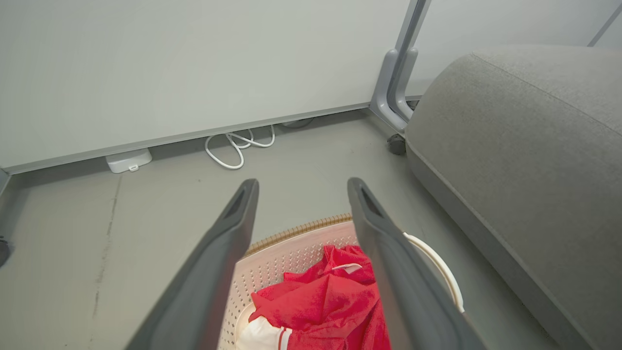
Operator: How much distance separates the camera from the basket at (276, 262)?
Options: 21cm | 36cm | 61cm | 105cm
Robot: 36cm
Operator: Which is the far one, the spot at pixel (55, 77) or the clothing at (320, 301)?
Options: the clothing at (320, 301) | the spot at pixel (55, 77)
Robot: the spot at pixel (55, 77)
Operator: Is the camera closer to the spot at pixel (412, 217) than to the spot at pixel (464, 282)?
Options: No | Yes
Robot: No
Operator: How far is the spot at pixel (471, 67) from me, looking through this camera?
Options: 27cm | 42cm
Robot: 42cm
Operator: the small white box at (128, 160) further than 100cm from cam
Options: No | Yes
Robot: No
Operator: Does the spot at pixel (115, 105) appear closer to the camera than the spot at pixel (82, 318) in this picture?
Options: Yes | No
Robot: No
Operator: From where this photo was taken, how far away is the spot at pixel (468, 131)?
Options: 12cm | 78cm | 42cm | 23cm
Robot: 42cm
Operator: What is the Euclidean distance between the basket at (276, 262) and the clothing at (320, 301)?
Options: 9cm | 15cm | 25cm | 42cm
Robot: 9cm
